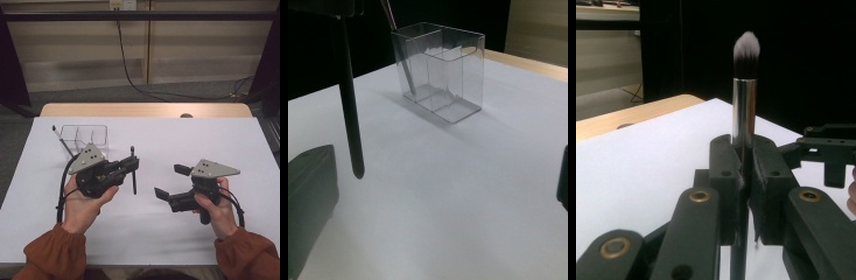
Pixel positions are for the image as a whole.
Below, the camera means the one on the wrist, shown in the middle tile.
[request] Would you say the spot at pixel [515, 131] sits under 10 cm away from the camera?
A. No
B. Yes
[reply] A
[request] what is distance of the brush handle at pixel [351, 117] to the camera
A. 28 cm
B. 14 cm
[reply] B
[request] depth from camera for the spot at pixel [421, 105]
A. 37 cm
B. 78 cm
C. 8 cm
D. 18 cm
[reply] A
